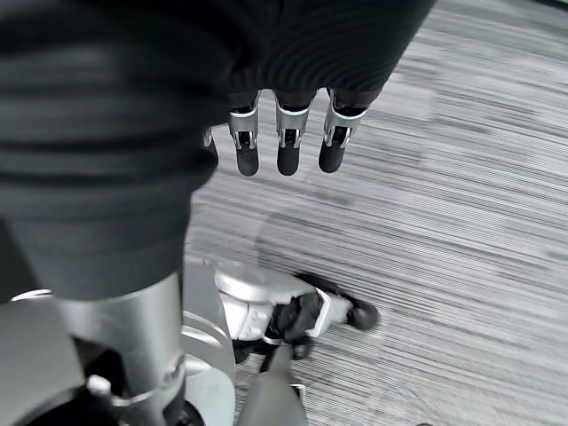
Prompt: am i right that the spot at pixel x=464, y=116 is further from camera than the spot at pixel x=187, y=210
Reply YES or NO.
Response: YES

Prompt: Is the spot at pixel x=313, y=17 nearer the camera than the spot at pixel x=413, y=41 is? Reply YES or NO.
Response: YES

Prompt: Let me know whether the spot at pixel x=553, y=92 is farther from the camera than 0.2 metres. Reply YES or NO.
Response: YES

